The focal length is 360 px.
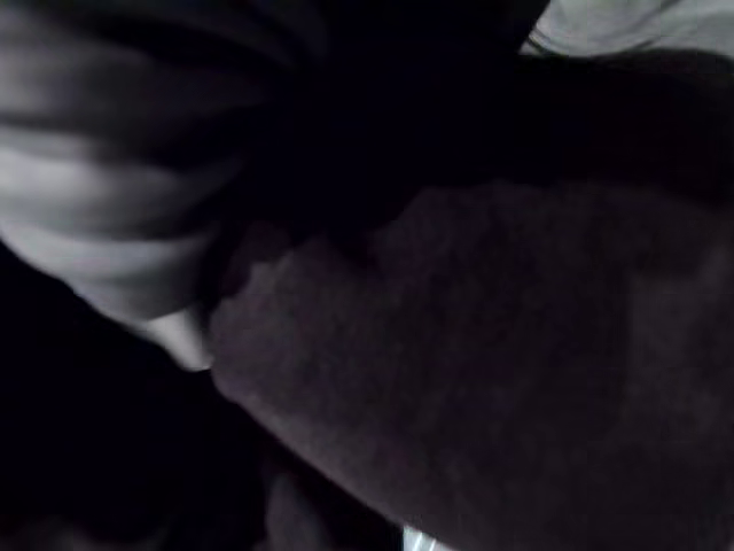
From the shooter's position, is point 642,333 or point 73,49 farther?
point 642,333

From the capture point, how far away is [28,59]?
0.132ft

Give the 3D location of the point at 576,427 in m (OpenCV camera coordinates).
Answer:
(0.038, 0.023, 0.063)

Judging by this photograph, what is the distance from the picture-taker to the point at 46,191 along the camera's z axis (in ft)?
0.166

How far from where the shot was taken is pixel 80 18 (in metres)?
0.038

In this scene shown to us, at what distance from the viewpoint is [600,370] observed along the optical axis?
0.066 m

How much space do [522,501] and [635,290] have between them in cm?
4.4

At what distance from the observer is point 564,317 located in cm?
6.8

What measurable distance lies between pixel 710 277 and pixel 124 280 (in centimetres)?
10.8

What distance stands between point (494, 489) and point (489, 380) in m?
0.019

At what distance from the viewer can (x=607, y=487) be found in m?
0.060

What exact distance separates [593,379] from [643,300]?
1.8cm

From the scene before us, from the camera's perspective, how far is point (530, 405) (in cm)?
6.6

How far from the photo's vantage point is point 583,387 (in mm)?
65

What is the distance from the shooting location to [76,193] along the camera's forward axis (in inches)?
2.00

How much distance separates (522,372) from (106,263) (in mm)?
77

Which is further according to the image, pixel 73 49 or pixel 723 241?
pixel 723 241

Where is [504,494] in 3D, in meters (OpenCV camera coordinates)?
(0.026, 0.035, 0.064)

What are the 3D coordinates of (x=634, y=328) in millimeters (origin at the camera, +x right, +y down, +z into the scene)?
(51, 6, 67)
